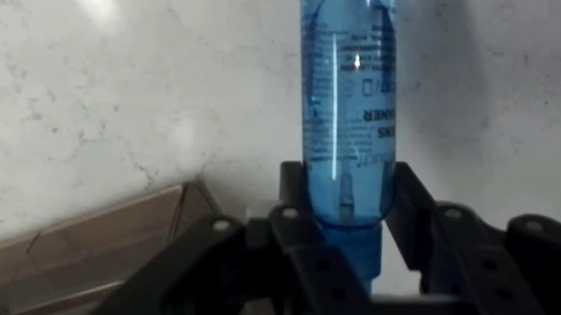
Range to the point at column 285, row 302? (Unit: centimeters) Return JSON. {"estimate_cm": 11.1}
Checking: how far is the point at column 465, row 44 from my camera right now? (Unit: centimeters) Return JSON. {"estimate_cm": 20.2}
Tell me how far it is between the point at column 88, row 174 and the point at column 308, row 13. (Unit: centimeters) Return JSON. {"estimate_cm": 15.5}
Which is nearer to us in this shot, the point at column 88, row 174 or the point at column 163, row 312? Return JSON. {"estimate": "point at column 163, row 312"}
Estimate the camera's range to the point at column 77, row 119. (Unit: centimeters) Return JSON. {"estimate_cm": 22.2}
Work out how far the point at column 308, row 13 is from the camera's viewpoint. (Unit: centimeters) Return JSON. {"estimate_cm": 14.8}
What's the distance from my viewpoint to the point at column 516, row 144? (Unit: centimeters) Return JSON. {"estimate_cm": 23.3}
